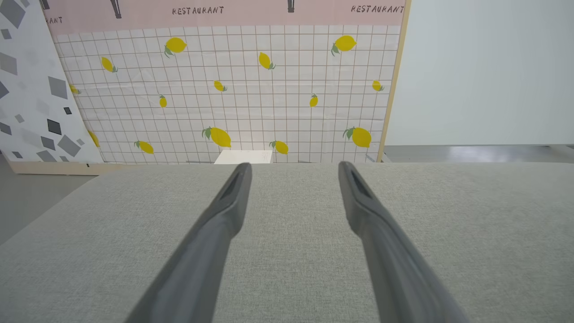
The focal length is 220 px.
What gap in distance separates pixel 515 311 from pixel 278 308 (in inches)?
8.18

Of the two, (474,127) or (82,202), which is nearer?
(82,202)

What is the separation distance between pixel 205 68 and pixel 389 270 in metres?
0.884

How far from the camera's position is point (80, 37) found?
2.494 feet

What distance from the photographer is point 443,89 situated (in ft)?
3.246

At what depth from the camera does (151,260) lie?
9.06 inches

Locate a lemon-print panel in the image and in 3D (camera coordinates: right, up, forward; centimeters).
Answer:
(269, 89), at (-6.2, 24.3, 83.7)

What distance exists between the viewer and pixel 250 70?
31.71 inches

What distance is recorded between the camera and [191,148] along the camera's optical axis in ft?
3.174

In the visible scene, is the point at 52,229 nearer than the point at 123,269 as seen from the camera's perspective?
No

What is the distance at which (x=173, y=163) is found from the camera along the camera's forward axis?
3.296 feet

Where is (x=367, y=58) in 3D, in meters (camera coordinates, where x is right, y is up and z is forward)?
(0.295, 0.340, 0.778)

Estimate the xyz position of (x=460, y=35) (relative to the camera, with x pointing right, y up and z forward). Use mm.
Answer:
(742, 494, 887)

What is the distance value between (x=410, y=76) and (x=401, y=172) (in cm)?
77.9

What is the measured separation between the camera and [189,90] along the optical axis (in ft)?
2.777

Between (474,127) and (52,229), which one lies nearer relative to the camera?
(52,229)

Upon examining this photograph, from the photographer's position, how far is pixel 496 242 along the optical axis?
0.237 m

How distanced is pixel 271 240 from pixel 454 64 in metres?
1.143
